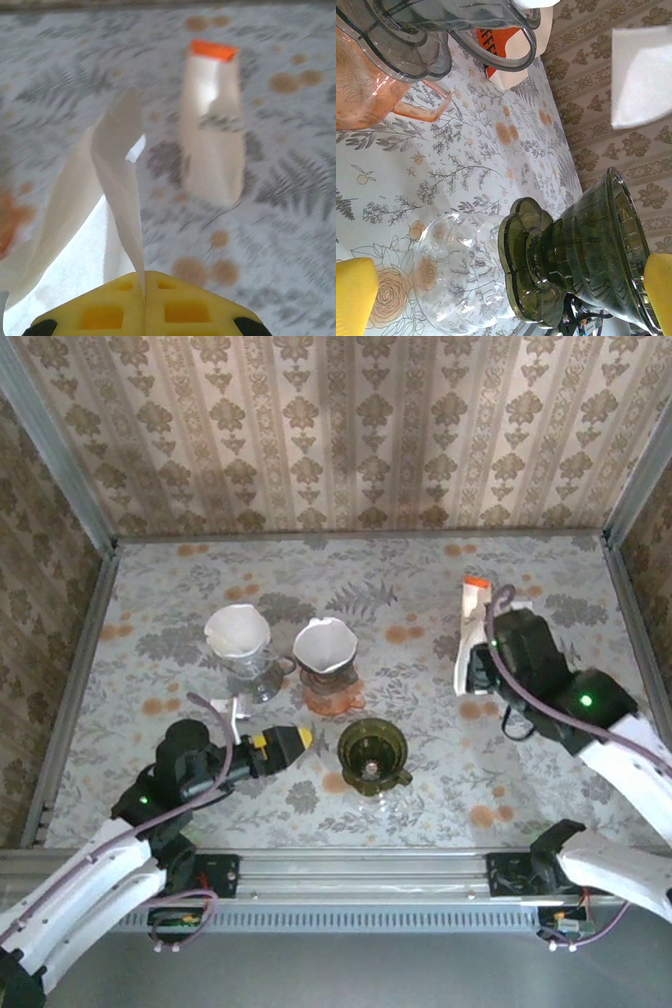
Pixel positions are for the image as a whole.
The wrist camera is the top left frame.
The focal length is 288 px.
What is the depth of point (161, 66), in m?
0.455
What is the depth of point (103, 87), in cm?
45.1
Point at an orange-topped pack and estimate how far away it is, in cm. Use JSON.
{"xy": [211, 139], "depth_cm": 38.4}
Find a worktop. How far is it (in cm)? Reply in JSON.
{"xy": [315, 220], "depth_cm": 33.5}
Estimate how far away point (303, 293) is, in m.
0.306
